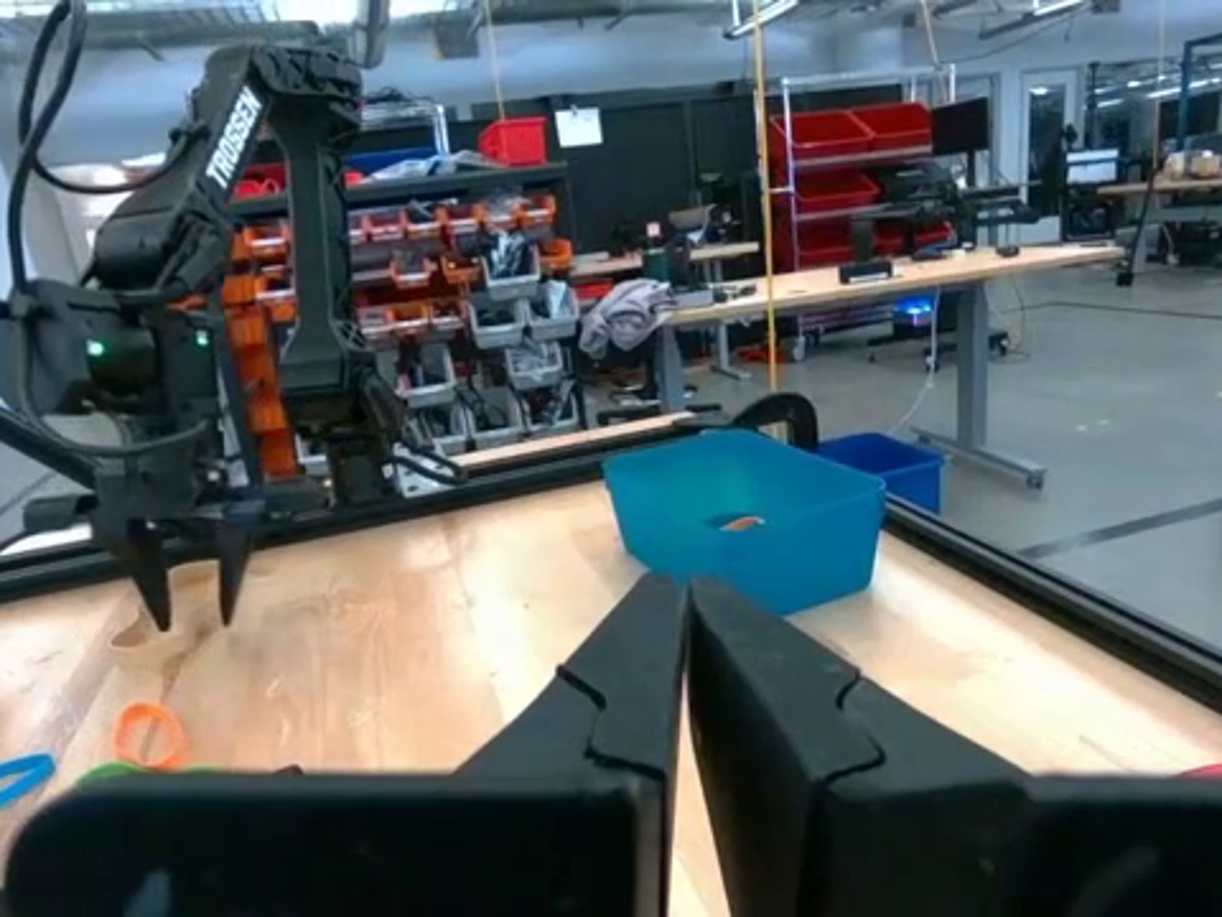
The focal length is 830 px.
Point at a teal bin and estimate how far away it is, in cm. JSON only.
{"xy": [719, 500], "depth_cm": 65.2}
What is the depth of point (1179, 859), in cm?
3.4
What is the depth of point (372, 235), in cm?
225.3
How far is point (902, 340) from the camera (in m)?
4.762
